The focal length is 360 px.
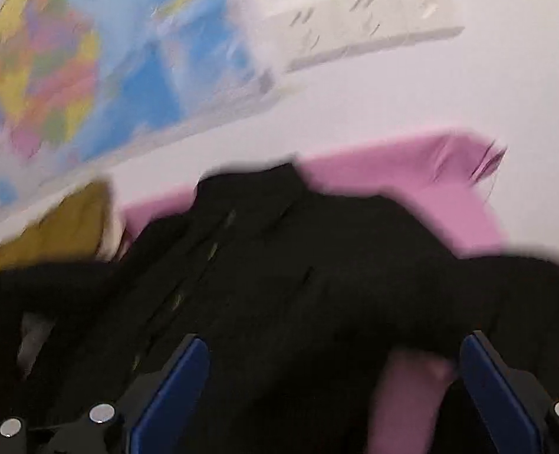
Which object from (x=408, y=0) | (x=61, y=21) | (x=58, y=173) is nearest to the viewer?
(x=408, y=0)

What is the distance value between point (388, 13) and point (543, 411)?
415 millimetres

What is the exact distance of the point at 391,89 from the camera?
40.3 centimetres

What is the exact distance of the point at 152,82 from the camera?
0.459m

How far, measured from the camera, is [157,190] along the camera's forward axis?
0.557m

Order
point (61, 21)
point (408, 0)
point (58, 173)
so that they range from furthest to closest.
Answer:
1. point (58, 173)
2. point (61, 21)
3. point (408, 0)

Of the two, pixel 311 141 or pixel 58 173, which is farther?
pixel 58 173

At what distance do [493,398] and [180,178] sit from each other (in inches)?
20.35

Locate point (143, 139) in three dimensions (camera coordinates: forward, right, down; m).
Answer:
(0.511, -0.206, -0.130)

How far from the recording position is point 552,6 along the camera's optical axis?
284mm

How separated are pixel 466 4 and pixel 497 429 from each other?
0.427 meters

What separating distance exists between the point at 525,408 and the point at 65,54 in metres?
0.635

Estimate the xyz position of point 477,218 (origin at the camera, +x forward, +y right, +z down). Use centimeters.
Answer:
(33.2, 20.0, -1.0)

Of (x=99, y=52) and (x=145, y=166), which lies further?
(x=145, y=166)

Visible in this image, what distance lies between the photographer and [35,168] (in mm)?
583

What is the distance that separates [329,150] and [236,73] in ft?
0.513

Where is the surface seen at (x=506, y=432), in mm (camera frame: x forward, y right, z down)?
(65, 53, 50)

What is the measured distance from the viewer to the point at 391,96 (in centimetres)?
40.8

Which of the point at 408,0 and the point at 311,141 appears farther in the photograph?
the point at 311,141

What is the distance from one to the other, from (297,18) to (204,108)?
170 millimetres

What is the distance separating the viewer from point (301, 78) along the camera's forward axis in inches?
16.55

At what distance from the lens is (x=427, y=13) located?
34.1cm

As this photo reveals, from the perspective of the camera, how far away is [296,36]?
1.286 ft
